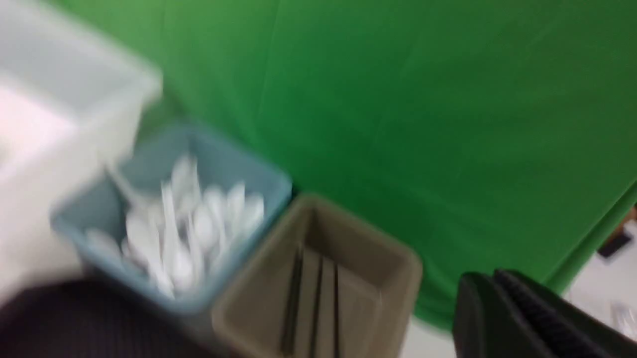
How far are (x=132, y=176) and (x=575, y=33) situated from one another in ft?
1.997

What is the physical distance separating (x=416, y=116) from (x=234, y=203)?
0.338 meters

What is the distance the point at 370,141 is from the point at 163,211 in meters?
0.328

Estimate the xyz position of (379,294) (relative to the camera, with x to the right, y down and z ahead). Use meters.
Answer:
(0.087, 0.179, 0.754)

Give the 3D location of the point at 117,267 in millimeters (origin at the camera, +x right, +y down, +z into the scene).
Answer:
(-252, 97, 543)

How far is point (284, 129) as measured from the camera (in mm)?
695

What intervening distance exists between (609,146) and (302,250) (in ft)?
1.550

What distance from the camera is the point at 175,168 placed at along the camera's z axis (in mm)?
765

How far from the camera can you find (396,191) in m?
0.675

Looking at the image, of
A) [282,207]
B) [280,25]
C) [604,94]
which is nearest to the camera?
[604,94]

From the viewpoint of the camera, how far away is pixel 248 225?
2.428 ft

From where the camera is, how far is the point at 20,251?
2.010 ft

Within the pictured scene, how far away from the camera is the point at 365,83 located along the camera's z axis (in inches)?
23.75

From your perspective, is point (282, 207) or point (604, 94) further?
point (282, 207)

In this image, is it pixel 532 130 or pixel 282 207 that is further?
pixel 282 207

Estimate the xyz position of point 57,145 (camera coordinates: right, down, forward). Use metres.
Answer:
(-0.337, -0.052, 0.566)

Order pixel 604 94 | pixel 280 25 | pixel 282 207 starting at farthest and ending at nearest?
pixel 282 207, pixel 280 25, pixel 604 94

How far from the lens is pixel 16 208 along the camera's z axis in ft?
1.884

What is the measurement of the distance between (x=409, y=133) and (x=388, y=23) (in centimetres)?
14.7

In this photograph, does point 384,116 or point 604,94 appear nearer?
point 604,94

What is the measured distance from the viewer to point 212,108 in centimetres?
72.7

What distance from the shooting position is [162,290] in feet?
1.796

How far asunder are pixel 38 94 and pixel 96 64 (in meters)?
0.181
